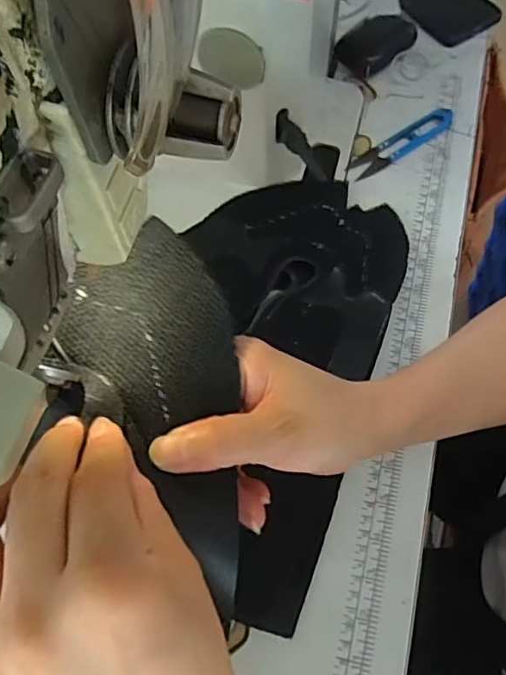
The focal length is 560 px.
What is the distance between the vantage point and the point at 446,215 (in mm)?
493

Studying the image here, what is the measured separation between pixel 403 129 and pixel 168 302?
386 mm

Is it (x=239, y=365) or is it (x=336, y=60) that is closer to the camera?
(x=239, y=365)

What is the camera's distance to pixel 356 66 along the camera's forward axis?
58.7cm

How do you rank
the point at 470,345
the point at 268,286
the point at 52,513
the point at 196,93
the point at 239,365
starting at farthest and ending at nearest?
the point at 268,286, the point at 470,345, the point at 239,365, the point at 52,513, the point at 196,93

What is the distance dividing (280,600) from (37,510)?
24.3cm

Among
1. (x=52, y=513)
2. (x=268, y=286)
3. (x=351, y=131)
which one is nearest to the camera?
(x=52, y=513)

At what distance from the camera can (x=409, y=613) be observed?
0.365 m

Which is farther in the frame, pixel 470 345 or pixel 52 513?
pixel 470 345

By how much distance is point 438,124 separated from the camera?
1.773 feet

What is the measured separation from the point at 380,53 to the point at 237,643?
56.1cm

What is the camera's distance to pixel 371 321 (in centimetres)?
42.3

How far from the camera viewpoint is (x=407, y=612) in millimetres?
365

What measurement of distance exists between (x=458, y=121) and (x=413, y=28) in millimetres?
131

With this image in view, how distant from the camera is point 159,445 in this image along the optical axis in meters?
0.250

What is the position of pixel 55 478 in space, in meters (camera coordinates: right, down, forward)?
(-0.065, 0.047, 0.199)

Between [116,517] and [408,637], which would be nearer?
[116,517]

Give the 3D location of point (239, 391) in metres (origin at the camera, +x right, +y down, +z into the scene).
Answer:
(-0.005, 0.025, 0.262)

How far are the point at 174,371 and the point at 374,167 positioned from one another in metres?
0.355

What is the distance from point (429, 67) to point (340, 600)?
528 millimetres

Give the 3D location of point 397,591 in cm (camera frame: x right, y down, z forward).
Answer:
(10.0, 17.3, 37.2)

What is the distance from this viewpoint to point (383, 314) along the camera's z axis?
0.422 m

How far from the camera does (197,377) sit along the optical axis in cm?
26.0
